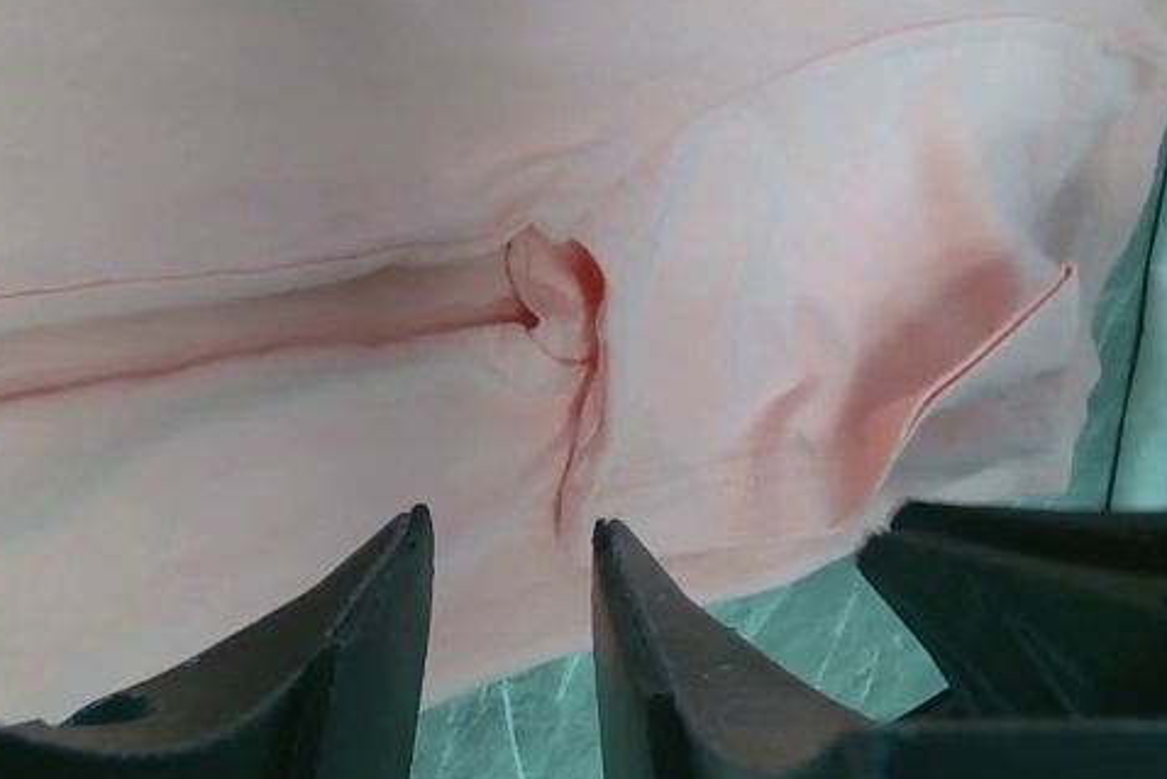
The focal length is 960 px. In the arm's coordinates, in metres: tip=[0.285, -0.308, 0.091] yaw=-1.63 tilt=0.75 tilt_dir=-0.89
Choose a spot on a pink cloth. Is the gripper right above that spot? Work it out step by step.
Pink cloth: at (250, 196)
Spot straight below the gripper: (324, 390)
Error right in the image ≈ -0.012 m
Error up in the image ≈ 0.042 m
Image right, in the arm's axes = (cos(yaw), sin(yaw)) = (cos(-1.63), sin(-1.63)) = (-0.059, -0.998)
Image up, in the arm's axes = (-sin(yaw), cos(yaw)) = (0.998, -0.059)
Move = error right · image right + error up · image up = -0.012 · (-0.059, -0.998) + 0.042 · (0.998, -0.059) = (0.043, 0.009) m
Goal = tip + move = (0.285, -0.308) + (0.043, 0.009) = (0.328, -0.299) m
Distance to move = √(0.043² + 0.009²) = 0.044 m
Lined up (within 0.02 m)? 0.044 ≥ 0.02, so no
